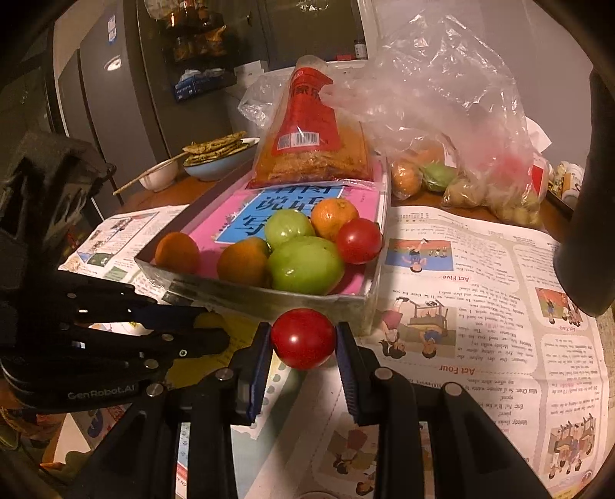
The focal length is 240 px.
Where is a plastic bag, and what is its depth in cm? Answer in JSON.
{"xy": [310, 142], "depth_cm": 27.8}
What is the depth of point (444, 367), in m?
0.119
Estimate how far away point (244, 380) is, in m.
0.077
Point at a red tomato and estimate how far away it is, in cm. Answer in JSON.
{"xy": [302, 333], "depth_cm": 10.7}
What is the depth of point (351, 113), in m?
0.259
